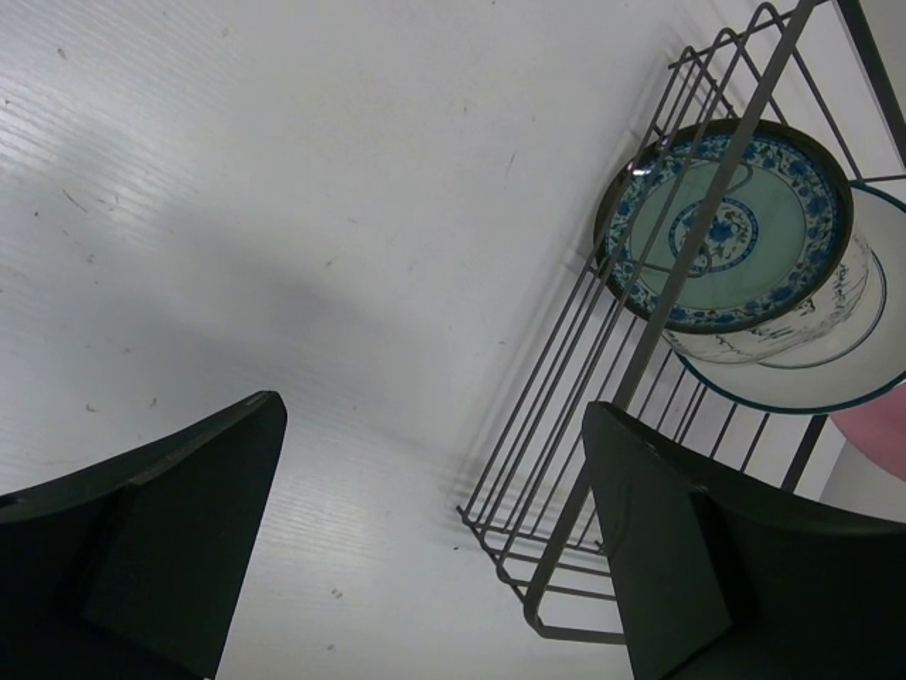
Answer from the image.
Operator: If the hand keeps moving straight where it points, how far until the fingertips are level with the rack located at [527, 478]? Measure in inches. Leave out the unit.
Robot: 4.4
Operator: Give the distance from the end effector fingertips to the white plate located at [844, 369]. Measure in inches. Leave out the unit.
Robot: 14.0
Operator: How far to the left or right of where the gripper is pointing is the rack? Measure in inches. Leave out the unit. Use signs: + is left.
Robot: -2.4
